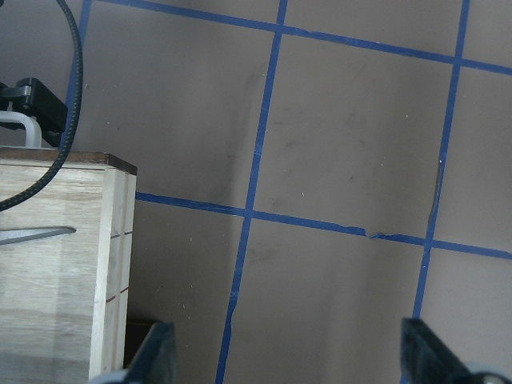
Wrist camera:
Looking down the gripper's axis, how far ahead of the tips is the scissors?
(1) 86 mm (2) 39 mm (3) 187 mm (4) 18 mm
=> 3
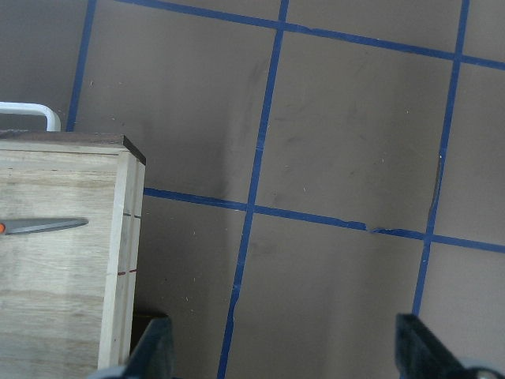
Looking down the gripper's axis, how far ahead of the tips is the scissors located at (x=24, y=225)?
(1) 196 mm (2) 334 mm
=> 1
